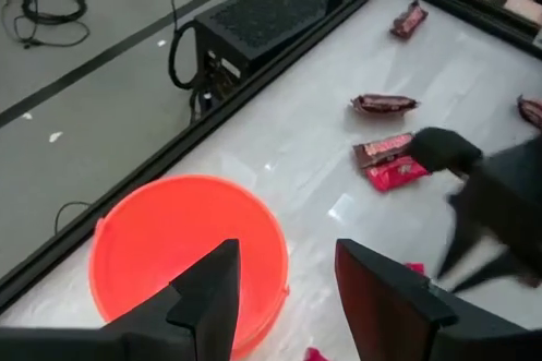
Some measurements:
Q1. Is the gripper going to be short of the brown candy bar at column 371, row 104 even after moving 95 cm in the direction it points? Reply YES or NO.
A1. NO.

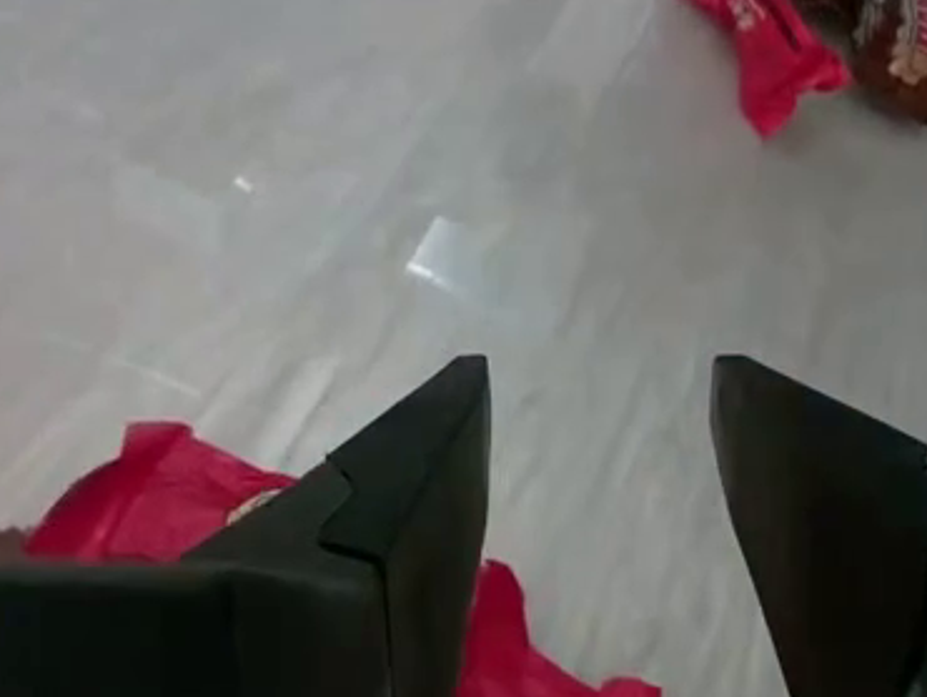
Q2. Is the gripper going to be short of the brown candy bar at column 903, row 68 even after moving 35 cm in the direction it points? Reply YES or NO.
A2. NO.

